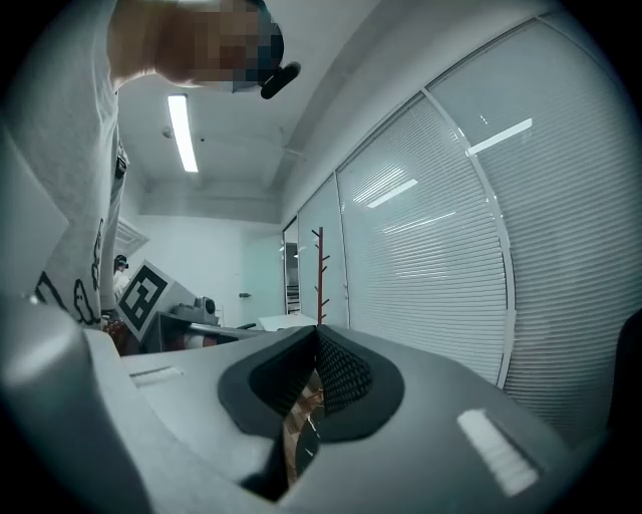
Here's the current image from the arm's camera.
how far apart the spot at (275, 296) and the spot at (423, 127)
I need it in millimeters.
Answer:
3402 millimeters
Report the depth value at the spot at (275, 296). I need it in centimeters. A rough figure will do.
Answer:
313 centimeters
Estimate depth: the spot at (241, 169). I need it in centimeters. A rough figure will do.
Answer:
268 centimeters
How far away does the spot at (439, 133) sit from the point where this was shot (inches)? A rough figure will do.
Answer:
25 inches
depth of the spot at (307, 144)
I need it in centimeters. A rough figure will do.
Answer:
226 centimeters
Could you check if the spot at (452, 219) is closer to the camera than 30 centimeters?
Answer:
No
